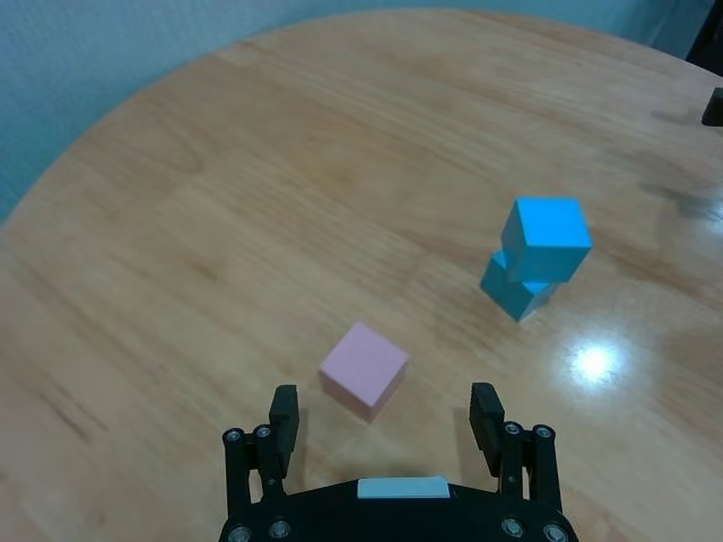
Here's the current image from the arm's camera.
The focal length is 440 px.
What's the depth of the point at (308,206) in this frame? approximately 29.3 cm
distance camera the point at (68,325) approximately 24.6 cm
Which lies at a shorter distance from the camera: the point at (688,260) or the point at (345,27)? the point at (688,260)
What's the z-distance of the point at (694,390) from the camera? approximately 22.3 cm
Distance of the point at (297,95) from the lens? approximately 36.0 cm
